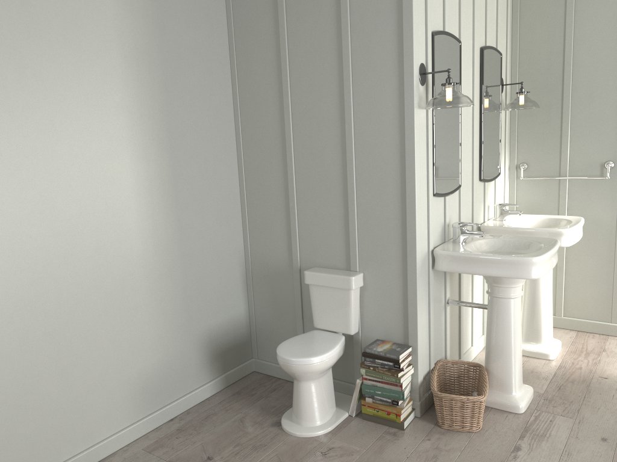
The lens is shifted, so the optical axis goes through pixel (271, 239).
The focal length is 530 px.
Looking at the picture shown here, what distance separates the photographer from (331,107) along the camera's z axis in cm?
289

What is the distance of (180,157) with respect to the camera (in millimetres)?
2988

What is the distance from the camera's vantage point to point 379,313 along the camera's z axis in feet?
9.63

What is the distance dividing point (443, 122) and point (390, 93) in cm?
41

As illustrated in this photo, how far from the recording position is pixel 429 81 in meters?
2.71

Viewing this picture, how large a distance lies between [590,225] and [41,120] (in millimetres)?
3604

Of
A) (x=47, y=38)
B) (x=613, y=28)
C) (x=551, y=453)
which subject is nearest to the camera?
(x=47, y=38)

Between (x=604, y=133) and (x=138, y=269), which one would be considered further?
(x=604, y=133)

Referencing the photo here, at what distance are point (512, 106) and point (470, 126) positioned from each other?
57cm

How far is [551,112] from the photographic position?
3.80 meters

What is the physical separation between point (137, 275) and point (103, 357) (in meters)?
0.44

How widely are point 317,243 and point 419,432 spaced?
1.15 meters

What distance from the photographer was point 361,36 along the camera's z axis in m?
2.71

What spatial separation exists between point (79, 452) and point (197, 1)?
248 cm

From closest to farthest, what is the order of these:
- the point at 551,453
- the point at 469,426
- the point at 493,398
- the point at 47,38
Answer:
the point at 47,38 → the point at 551,453 → the point at 469,426 → the point at 493,398

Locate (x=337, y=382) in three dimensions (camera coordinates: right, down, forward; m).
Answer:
(0.39, 0.86, 3.19)

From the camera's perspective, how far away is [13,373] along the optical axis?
2.31 meters

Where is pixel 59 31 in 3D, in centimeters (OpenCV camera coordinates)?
(-95, -93, 238)

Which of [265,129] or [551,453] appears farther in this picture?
[265,129]

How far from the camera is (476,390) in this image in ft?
9.89

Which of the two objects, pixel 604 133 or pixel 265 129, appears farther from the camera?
pixel 604 133

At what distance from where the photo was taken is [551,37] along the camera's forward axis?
3.72m

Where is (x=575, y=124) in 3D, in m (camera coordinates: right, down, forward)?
(2.13, -0.80, 3.72)
